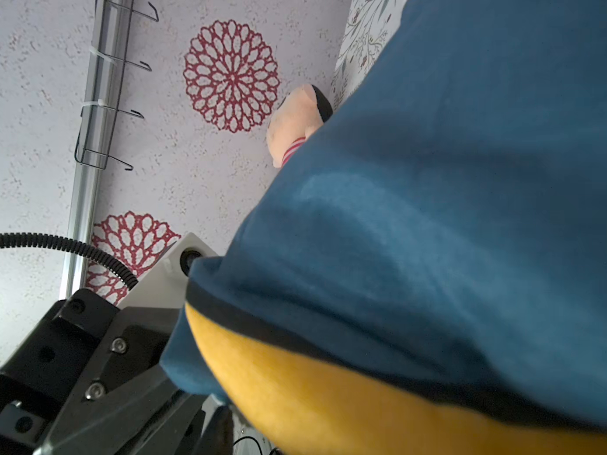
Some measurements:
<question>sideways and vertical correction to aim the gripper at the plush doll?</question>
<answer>right by 4.6 centimetres; up by 7.5 centimetres</answer>
